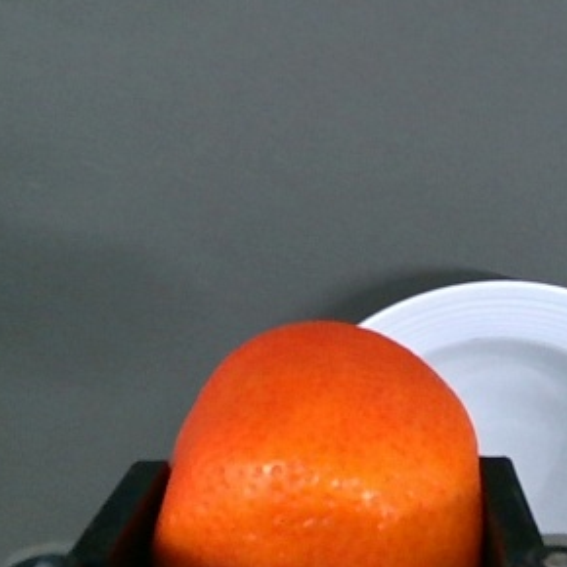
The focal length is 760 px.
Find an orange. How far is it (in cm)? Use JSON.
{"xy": [319, 532], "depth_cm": 12.3}
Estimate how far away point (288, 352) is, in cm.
15.3
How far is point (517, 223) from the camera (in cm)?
37.0
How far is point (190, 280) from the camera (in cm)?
37.3
